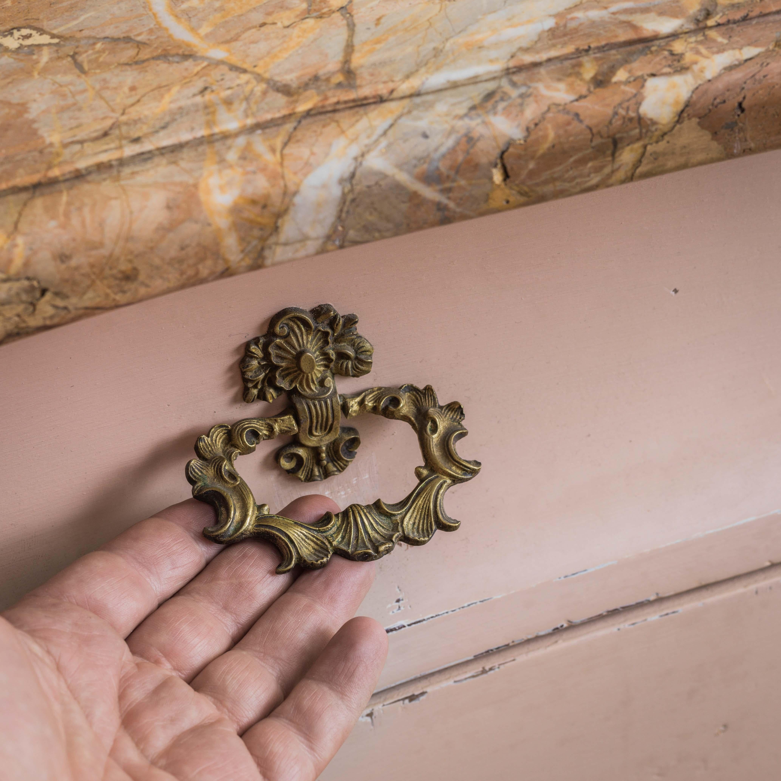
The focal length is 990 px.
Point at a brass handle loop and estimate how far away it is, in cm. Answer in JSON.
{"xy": [326, 450], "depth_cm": 32.4}
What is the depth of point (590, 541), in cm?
38.3
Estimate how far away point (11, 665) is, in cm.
27.1
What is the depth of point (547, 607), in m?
0.39
